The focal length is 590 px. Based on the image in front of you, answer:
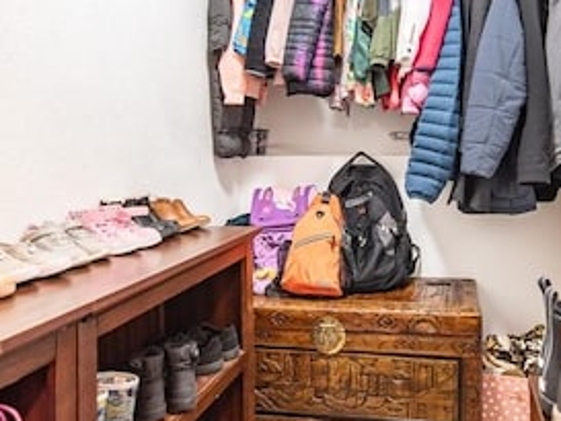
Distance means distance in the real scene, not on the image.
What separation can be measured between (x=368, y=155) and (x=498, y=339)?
0.94 m

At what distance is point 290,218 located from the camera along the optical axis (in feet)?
8.46

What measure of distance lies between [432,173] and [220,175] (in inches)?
38.0

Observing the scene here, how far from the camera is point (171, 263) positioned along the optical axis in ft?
4.53

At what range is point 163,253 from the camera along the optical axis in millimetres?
1533

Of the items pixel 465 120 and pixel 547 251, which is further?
pixel 547 251

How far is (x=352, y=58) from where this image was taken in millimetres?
2203

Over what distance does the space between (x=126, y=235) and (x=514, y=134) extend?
1.27 metres

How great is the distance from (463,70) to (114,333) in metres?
1.39

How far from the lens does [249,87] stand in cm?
233

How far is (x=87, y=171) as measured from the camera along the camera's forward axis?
1.68m

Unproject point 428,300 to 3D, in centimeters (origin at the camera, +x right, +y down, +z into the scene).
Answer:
(55, 32, 215)

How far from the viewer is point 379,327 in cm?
204

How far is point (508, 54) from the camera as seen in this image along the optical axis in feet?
6.10

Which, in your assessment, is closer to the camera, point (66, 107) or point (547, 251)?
point (66, 107)

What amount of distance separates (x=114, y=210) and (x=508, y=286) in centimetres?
169

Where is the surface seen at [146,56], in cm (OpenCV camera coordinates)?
(-42, -51, 196)

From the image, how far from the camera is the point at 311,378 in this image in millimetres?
2122

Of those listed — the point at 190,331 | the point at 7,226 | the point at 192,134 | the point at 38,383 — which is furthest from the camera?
the point at 192,134

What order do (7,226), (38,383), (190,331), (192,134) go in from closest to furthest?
(38,383) → (7,226) → (190,331) → (192,134)

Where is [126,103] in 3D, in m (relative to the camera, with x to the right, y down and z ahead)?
(-0.46, -0.33, 1.86)

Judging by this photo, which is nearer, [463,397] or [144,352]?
[144,352]

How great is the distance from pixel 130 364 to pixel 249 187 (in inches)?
53.2
